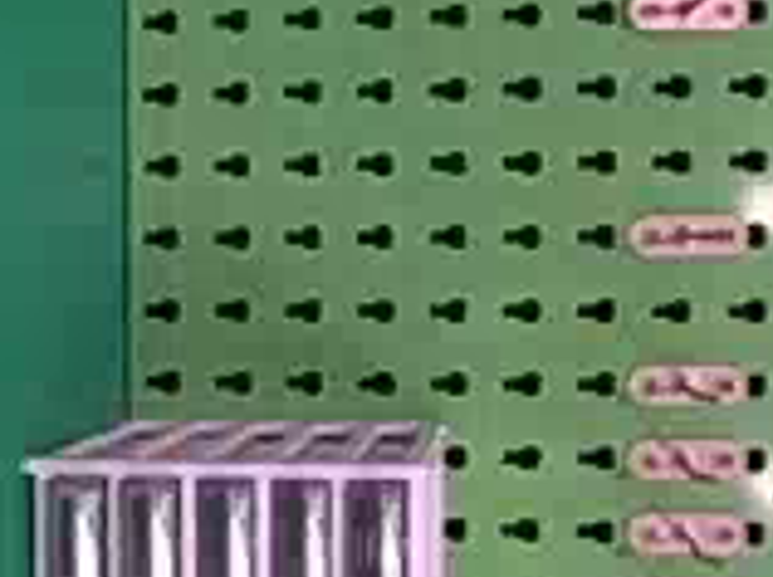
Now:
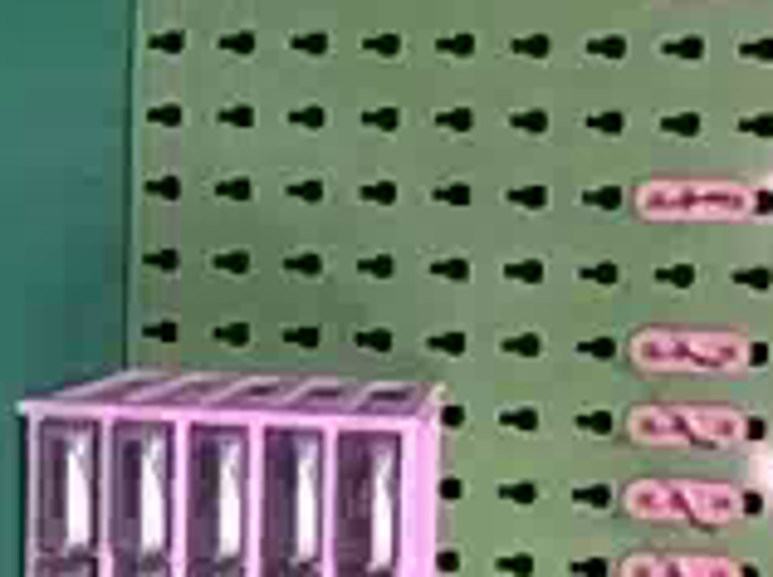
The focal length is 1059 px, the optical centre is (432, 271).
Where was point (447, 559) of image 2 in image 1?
out of view
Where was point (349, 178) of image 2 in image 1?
[347, 224]
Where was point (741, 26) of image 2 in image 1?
[727, 65]
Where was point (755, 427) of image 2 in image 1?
[755, 458]
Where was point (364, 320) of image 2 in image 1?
[367, 364]
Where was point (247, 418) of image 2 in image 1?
[254, 471]
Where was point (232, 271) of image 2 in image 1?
[234, 319]
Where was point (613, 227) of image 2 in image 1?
[610, 265]
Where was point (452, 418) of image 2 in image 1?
[456, 458]
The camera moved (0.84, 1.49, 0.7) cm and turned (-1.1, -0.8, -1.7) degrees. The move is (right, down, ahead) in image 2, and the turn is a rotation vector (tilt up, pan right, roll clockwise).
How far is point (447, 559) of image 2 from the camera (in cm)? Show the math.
In image 1: out of view, so can't triangulate
Depth: about 74.0 cm
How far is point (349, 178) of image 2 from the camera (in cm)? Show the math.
In image 1: (347, 224)
Lens distortion: small
Corrected for the turn = (347, 224) rotated by (1.1, 0.8, 1.7) degrees = (364, 201)
Disparity in y = 201 - 178 = 23 px
Pixels from centre = 201 - 271 = -70 px
Depth = (focal length * move down - pixels from centre * move ahead) / disparity = (1059 * 1.49 - (-70) * 0.7) / 23 = (1577.91 - (-49)) / 23 = 1626.91 / 23 = 70.7 cm
